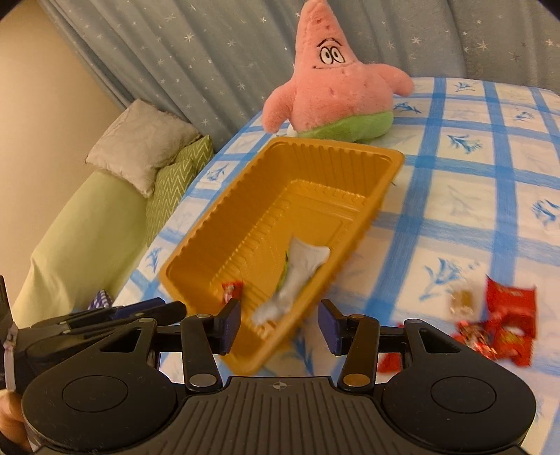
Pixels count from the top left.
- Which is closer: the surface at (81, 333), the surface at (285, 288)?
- the surface at (81, 333)
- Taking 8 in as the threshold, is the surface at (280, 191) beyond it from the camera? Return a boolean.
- true
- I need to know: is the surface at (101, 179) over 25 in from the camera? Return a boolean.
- true
